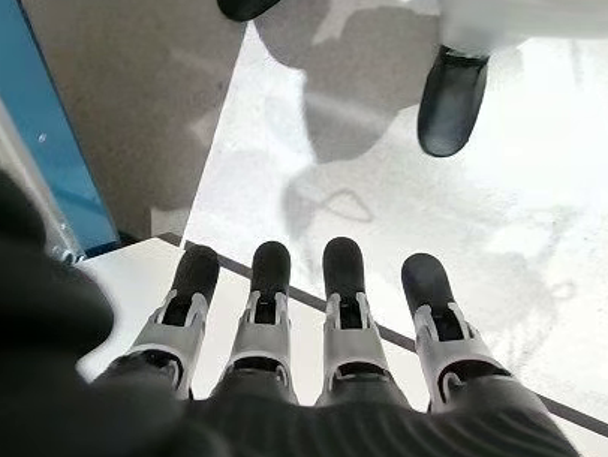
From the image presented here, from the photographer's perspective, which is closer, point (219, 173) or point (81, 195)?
point (81, 195)

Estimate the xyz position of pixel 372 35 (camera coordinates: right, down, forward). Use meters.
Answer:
(0.081, -0.232, 0.568)

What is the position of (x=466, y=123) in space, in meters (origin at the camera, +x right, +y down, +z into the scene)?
(0.184, -0.119, 0.537)

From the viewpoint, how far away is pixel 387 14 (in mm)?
561

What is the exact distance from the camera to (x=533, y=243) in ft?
1.857

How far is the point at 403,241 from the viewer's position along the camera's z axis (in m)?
0.598

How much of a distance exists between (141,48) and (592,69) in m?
0.558

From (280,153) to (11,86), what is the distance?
0.350 meters

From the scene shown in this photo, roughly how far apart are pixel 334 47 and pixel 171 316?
0.537 meters

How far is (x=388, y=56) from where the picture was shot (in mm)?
568

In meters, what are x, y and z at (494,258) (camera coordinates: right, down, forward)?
(0.238, 0.038, 0.578)

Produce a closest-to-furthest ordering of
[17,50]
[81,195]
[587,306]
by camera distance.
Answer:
1. [17,50]
2. [81,195]
3. [587,306]

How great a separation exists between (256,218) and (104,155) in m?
0.256

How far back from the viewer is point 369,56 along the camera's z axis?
573 mm

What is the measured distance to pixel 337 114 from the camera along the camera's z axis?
59.1cm

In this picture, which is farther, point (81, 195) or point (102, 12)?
point (102, 12)

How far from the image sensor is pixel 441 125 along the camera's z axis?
54.0 centimetres

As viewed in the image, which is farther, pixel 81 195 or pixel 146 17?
pixel 146 17

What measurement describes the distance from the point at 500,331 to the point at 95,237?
506 millimetres

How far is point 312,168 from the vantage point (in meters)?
0.609

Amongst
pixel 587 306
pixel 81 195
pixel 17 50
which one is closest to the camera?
pixel 17 50

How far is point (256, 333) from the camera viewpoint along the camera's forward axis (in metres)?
0.108

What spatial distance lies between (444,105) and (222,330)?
1.151 feet
